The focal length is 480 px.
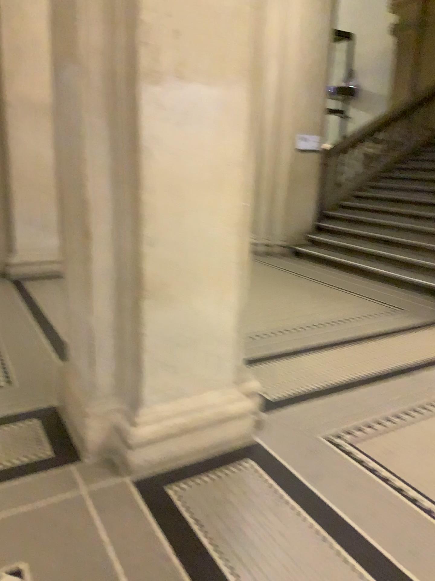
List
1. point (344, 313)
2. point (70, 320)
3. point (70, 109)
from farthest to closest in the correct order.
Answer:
point (344, 313) → point (70, 320) → point (70, 109)

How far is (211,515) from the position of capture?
2.03m

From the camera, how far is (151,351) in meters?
2.25

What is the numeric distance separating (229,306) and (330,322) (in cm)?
234

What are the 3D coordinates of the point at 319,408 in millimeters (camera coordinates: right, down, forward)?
(623, 752, 2920)

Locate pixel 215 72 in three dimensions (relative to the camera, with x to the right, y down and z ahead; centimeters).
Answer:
(-1, -91, 208)

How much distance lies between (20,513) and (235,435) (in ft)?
3.43

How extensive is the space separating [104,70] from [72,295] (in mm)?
992

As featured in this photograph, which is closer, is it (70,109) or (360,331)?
(70,109)

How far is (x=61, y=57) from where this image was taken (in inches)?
80.3

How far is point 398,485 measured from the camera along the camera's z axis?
223 cm

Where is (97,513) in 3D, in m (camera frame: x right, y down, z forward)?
(-0.50, 0.96, 2.02)

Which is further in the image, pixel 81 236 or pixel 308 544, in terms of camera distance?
pixel 81 236

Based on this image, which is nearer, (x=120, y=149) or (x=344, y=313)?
(x=120, y=149)

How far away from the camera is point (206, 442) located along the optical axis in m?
2.39

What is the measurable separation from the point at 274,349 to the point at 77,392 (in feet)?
5.82

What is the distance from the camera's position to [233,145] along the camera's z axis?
220cm

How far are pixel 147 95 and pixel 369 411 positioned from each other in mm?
2166

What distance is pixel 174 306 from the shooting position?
225 cm

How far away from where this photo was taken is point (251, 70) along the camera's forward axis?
227cm

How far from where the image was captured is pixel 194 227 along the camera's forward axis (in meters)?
2.21

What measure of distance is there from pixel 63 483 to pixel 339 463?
132 cm

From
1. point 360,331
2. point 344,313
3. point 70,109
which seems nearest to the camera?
point 70,109
